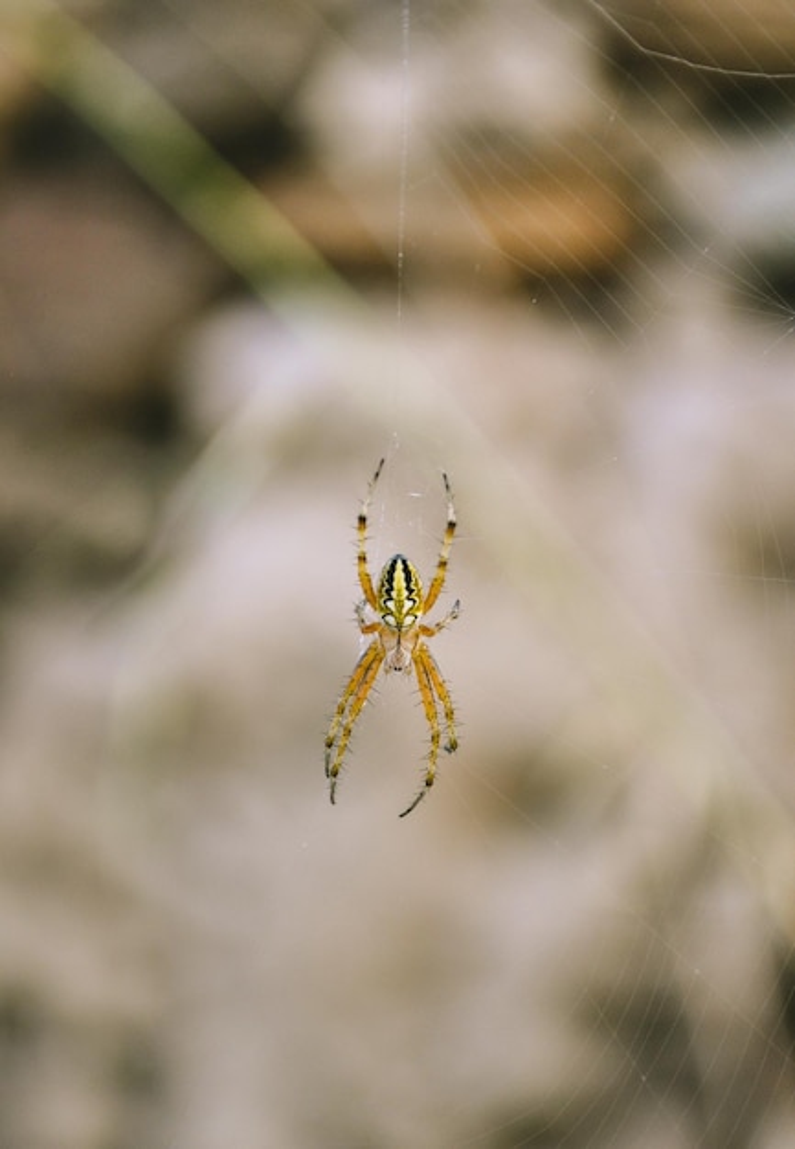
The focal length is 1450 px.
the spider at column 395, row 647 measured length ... 28 mm
